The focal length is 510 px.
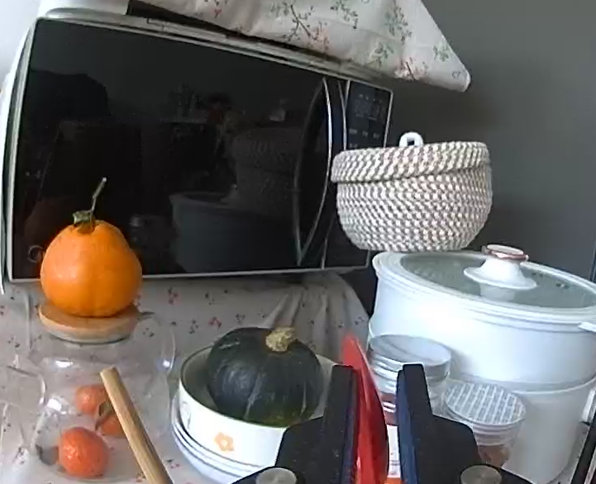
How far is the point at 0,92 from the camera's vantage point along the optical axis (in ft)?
1.54

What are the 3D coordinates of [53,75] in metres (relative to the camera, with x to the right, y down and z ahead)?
(-0.229, -0.150, 0.410)

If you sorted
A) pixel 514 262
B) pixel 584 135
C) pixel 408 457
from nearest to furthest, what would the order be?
1. pixel 408 457
2. pixel 514 262
3. pixel 584 135

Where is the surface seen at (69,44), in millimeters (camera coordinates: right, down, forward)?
(-217, -179, 410)

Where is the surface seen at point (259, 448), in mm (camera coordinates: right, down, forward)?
(-32, 149, 347)

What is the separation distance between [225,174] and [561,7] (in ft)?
1.76

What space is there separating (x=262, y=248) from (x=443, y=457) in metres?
0.53

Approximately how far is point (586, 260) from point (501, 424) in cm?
40.6

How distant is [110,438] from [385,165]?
35.5 cm

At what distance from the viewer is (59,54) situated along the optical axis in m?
0.41

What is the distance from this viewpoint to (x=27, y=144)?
0.41m

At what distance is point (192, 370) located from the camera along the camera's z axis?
0.41 m

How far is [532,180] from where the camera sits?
26.19 inches

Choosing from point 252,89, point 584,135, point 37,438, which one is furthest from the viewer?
point 584,135

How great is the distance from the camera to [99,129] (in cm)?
45.1

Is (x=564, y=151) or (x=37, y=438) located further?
(x=564, y=151)

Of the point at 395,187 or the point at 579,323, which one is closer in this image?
the point at 579,323

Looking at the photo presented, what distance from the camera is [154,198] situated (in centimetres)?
50.6

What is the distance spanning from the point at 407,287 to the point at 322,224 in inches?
10.18

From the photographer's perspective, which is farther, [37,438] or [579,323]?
[37,438]

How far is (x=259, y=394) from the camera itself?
380mm

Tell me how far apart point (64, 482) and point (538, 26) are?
0.81m

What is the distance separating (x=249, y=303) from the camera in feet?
2.10
